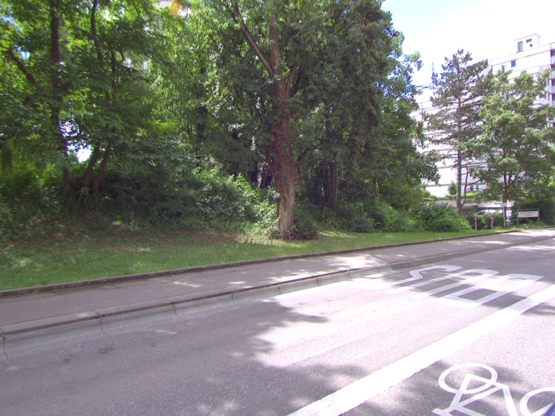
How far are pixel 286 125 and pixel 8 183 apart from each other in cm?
947

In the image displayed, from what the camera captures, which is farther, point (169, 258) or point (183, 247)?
point (183, 247)

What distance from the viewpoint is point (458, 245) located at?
12.8 m

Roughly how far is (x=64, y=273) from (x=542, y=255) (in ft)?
40.8

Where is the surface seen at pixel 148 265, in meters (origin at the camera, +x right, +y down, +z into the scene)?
(-2.60, 1.11, 7.74)

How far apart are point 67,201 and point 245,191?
723 centimetres

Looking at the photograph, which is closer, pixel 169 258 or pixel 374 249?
pixel 169 258

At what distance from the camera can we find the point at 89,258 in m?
8.79

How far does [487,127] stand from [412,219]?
7.96m

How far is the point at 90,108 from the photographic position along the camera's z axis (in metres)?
10.4

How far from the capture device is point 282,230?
554 inches

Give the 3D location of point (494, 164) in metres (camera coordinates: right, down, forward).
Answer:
(13.24, -2.59, 24.61)

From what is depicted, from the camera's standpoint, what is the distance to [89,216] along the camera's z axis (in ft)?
40.3

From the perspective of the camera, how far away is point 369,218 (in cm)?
2038

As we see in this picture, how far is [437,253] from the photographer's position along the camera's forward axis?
35.6ft

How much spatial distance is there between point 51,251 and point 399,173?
770 inches

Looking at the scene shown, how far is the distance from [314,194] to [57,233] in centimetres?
1476

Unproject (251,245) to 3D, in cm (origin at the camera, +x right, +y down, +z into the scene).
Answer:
(-75, 102, 1099)

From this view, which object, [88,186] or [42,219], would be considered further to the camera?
[88,186]

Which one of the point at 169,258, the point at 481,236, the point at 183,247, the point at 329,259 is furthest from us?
the point at 481,236

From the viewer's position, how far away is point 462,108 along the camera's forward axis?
29616mm

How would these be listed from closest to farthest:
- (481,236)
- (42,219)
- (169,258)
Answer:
(169,258) → (42,219) → (481,236)

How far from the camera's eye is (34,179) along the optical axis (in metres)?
13.1
